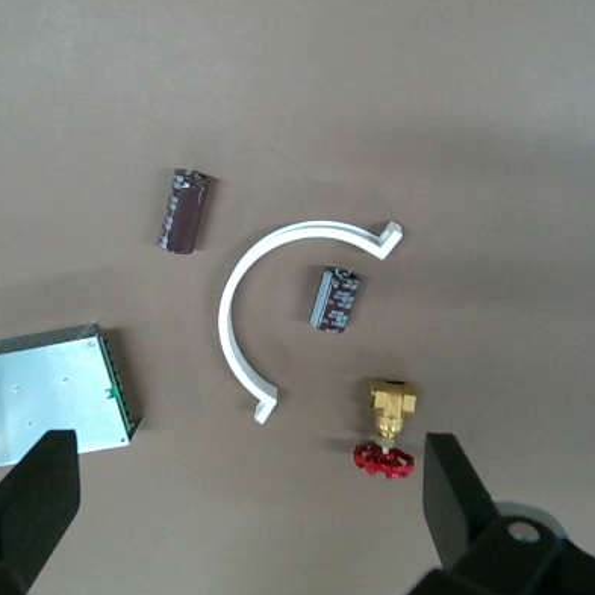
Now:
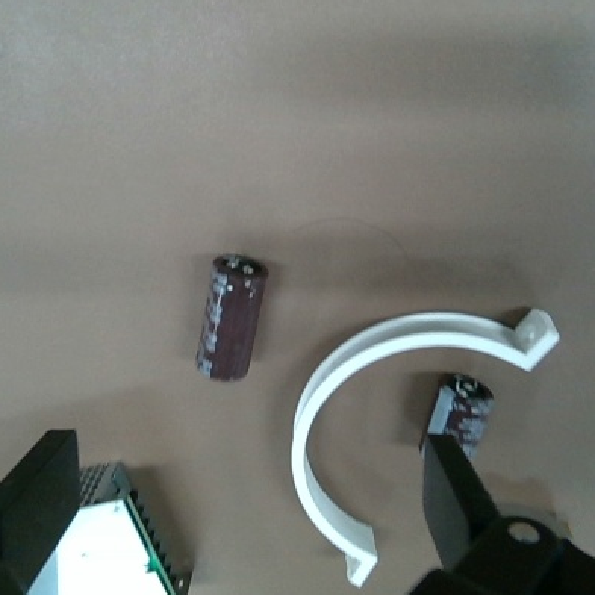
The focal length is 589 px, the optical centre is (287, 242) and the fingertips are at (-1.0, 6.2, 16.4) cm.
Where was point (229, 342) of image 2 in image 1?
[180, 226]
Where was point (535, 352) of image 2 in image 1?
[386, 244]
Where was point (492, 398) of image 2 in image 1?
[359, 281]
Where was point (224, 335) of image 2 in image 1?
[178, 220]
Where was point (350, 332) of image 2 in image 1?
[267, 230]
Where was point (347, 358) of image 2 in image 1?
[263, 243]
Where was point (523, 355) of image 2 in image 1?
[379, 247]
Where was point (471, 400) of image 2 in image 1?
[344, 279]
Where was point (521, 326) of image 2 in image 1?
[382, 234]
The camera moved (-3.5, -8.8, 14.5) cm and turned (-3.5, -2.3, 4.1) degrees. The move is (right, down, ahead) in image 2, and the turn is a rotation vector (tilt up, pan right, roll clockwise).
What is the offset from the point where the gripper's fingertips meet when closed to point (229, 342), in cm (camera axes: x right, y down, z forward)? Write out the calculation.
In image 1: (180, 226)
Lens distortion: small
Corrected for the turn = (180, 226) rotated by (3.5, 2.3, -4.1) degrees = (202, 197)
Disparity in y = 197 - 342 = -145 px
Pixels from centre = 197 - 242 = -45 px
Depth = (focal length * move down - pixels from centre * move ahead) / disparity = (589 * (-8.8) - (-45) * 14.5) / (-145) = (-5183.2 - (-652.5)) / (-145) = -4530.7 / (-145) = 31.2 cm
Right of the camera = (x - centre x) * depth / focal length = (229 - 287) * 31.2 / 589 = -3.1 cm
Down from the camera = (y - centre y) * depth / focal length = (342 - 242) * 31.2 / 589 = 5.3 cm
From the fingertips = (right, down, depth) - fingertips = (-3.1, 5.3, 31.2) - (-1.0, 6.2, 16.4) = (-2.1, -0.9, 14.8) cm
Between the fingers? no
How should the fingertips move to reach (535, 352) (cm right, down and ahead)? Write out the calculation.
In image 1: (386, 244)
Lens distortion: small
Corrected for the turn = (386, 244) rotated by (3.5, 2.3, -4.1) degrees = (409, 200)
Disparity in y = 200 - 352 = -152 px
Pixels from centre = 200 - 242 = -42 px
Depth = (focal length * move down - pixels from centre * move ahead) / disparity = (589 * (-8.8) - (-42) * 14.5) / (-152) = (-5183.2 - (-609)) / (-152) = -4574.2 / (-152) = 30.1 cm
Right of the camera = (x - centre x) * depth / focal length = (535 - 287) * 30.1 / 589 = 12.7 cm
Down from the camera = (y - centre y) * depth / focal length = (352 - 242) * 30.1 / 589 = 5.6 cm
From the fingertips = (right, down, depth) - fingertips = (12.7, 5.6, 30.1) - (-1.0, 6.2, 16.4) = (13.7, -0.6, 13.7) cm
Between the fingers? no
